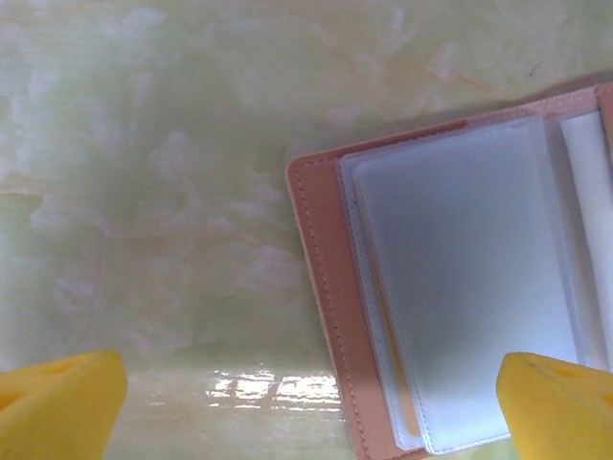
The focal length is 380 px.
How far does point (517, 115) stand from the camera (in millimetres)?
124

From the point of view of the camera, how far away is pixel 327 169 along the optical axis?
0.118 metres

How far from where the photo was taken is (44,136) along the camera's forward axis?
0.376 feet

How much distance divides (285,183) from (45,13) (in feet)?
0.290

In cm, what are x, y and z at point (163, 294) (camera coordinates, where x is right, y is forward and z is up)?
(-4.6, 12.0, -2.1)

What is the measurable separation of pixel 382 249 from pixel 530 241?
0.158 feet

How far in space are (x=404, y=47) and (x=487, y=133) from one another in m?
0.038

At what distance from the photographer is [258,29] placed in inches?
4.61

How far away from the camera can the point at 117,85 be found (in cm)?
11.5

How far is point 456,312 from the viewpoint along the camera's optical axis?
0.393ft

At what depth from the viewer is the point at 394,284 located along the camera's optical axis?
11.9cm

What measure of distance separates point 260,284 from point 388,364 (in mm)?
49

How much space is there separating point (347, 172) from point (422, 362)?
6.6cm

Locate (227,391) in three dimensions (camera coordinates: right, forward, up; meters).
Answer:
(-0.026, 0.123, -0.053)

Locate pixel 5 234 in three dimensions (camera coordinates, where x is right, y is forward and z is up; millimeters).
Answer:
(-93, 116, -1)

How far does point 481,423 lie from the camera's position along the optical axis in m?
0.124

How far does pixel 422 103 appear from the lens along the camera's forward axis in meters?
0.122

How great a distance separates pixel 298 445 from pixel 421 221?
0.085m
